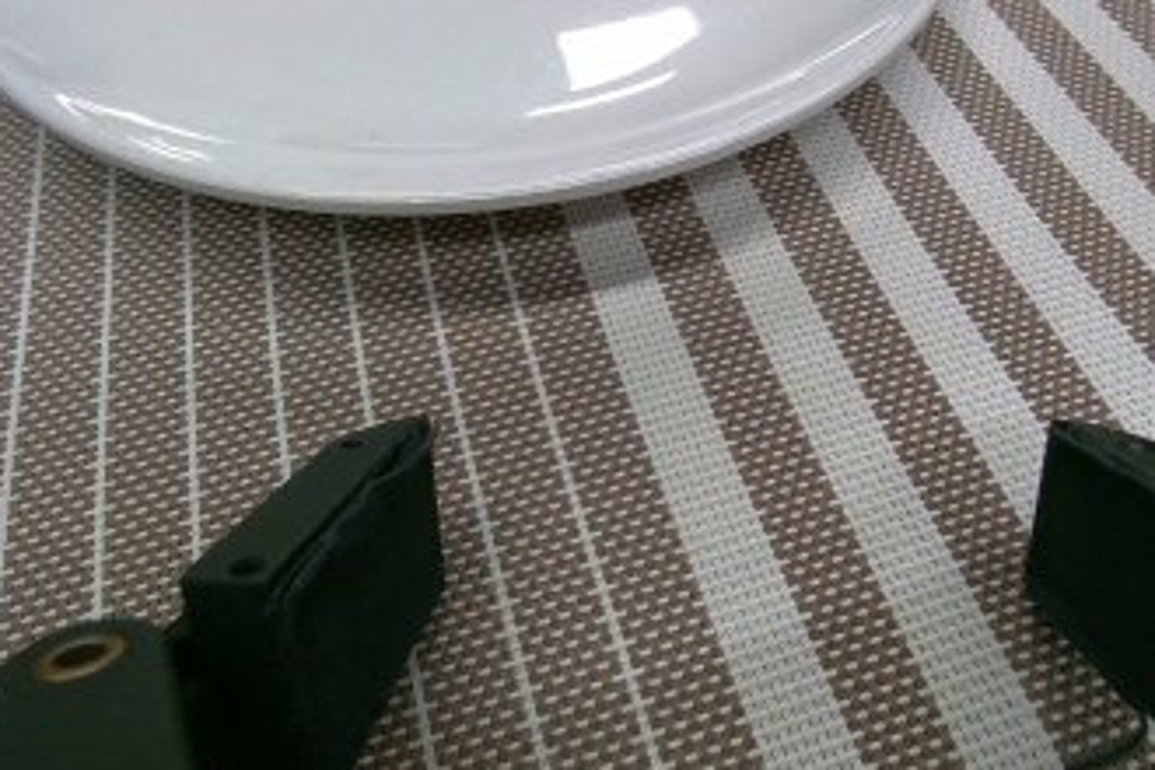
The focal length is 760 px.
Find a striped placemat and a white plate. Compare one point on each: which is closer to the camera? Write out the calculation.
Striped placemat: pixel (743, 362), depth ≈ 11.8 cm
White plate: pixel (376, 106), depth ≈ 14.0 cm
Comparison: 11.8 < 14.0
Closer to the camera: striped placemat
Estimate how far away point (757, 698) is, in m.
0.094
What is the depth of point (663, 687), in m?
0.094
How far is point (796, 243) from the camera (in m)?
0.130
